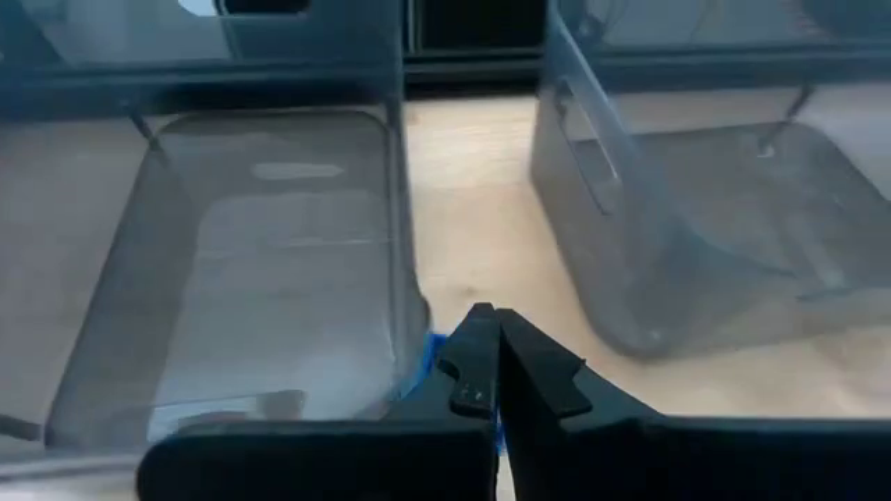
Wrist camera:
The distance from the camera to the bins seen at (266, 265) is 196 mm.
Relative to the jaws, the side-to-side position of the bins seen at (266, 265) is 90 mm to the left.
